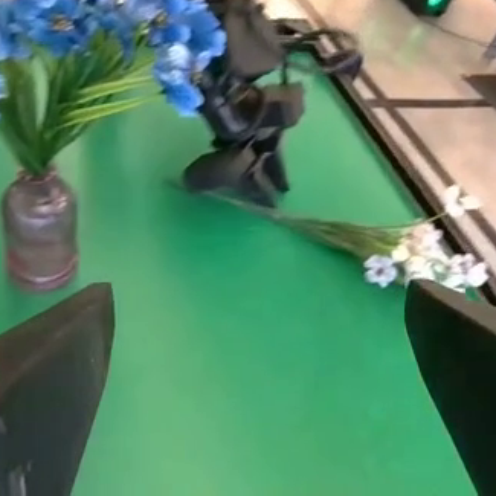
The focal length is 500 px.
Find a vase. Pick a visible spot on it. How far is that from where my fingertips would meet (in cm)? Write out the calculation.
Where the fingertips would meet: pixel (266, 305), depth ≈ 10.9 cm
Vase: pixel (38, 229), depth ≈ 39.2 cm
Forward = object depth - fingertip depth = 39.2 - 10.9 = 28.3 cm
Right of the fingertips ≈ -15.3 cm
Down from the fingertips ≈ -1.2 cm
Distance = √(forward² + right² + down²) = √(28.3² + (-15.3)² + (-1.2)²) = 32.2 cm
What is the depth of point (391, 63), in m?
2.945
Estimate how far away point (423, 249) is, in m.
0.536
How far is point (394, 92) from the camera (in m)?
2.739
